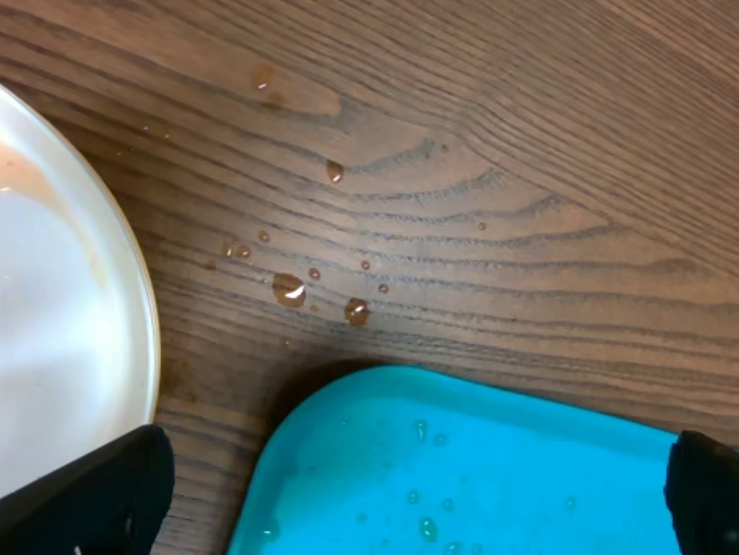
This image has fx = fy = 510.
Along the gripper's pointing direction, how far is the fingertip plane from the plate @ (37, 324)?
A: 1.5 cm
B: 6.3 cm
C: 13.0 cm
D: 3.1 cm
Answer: B
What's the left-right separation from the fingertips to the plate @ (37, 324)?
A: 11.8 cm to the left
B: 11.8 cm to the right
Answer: A
